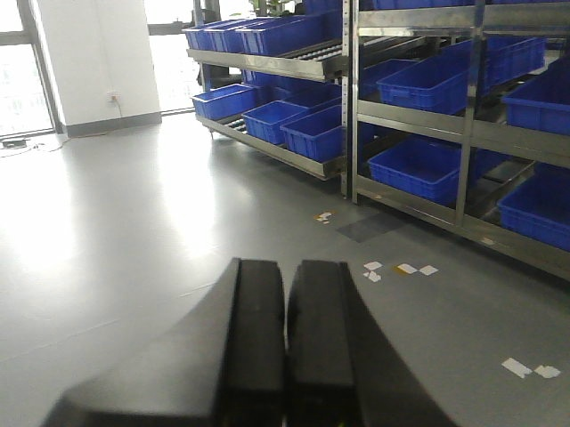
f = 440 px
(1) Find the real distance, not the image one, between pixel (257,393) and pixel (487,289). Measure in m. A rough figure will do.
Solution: roughly 1.7 m
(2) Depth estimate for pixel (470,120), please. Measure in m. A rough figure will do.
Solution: Somewhere near 1.6 m.
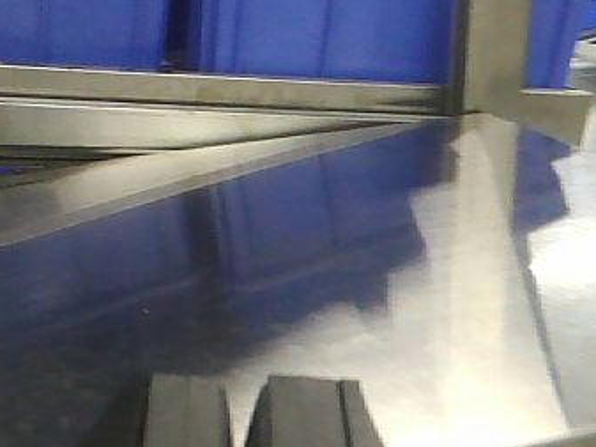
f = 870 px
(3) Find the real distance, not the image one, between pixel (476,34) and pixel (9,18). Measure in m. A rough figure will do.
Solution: roughly 0.5 m
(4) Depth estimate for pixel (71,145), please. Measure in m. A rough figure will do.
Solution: Somewhere near 0.8 m.
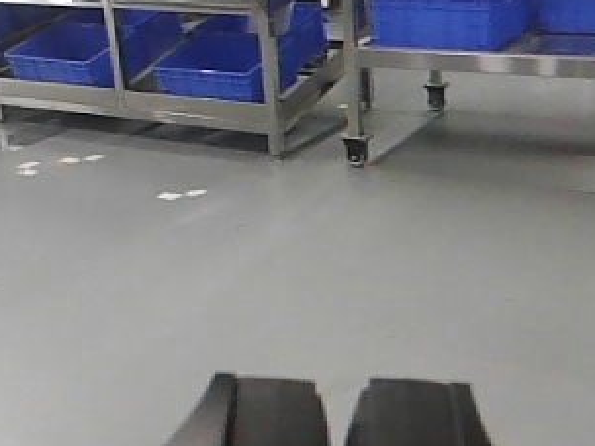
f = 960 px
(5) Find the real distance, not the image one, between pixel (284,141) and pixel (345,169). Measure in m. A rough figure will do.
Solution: roughly 0.4 m
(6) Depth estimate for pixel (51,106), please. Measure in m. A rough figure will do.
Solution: Somewhere near 3.5 m.
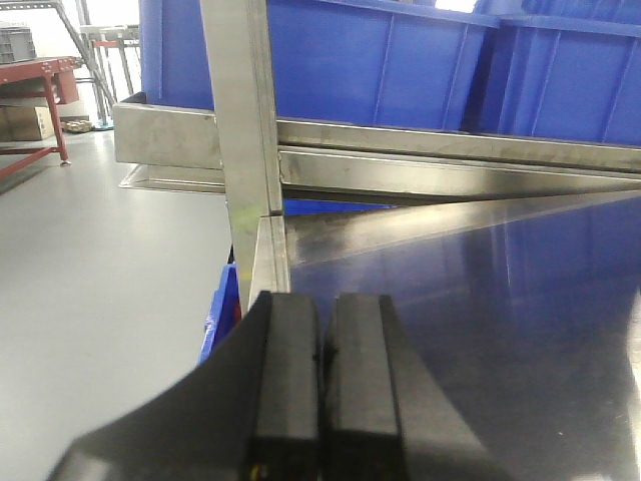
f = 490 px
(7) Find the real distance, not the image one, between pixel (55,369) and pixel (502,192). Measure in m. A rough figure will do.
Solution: roughly 1.3 m
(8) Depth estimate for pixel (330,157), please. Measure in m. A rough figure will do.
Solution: Somewhere near 0.5 m.
